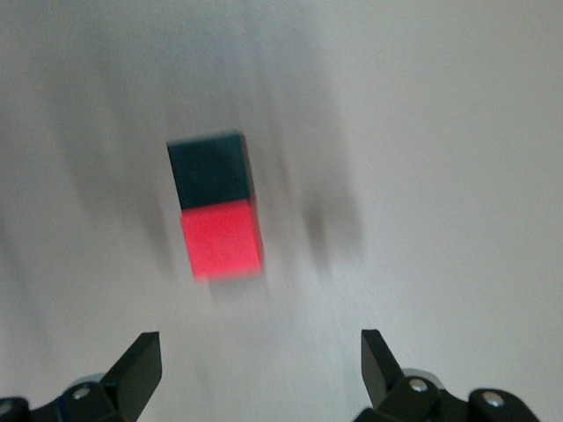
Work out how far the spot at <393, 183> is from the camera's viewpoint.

20.2 centimetres

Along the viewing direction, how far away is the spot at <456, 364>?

22.1 centimetres

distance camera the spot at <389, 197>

20.3 centimetres

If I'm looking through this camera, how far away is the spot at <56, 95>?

19.1 centimetres

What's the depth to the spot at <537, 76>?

19.3 centimetres

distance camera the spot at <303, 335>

21.6 centimetres

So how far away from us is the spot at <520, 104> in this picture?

19.5 centimetres

